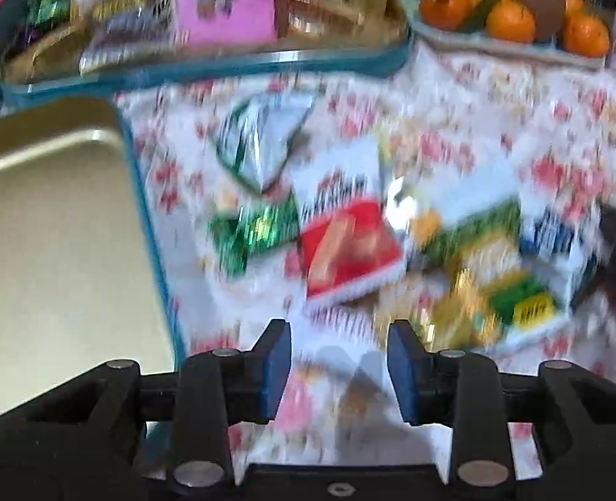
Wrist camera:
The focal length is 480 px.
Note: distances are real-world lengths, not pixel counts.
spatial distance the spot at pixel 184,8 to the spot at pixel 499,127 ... 0.226 m.
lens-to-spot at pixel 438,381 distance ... 0.099 m.
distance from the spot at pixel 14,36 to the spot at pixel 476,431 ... 0.382 m.
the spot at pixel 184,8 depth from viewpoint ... 0.287 m.
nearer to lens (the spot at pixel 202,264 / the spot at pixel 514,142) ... The spot at pixel 202,264.
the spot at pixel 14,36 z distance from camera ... 0.289 m.
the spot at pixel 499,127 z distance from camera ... 0.294 m.
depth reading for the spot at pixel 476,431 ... 0.071 m.
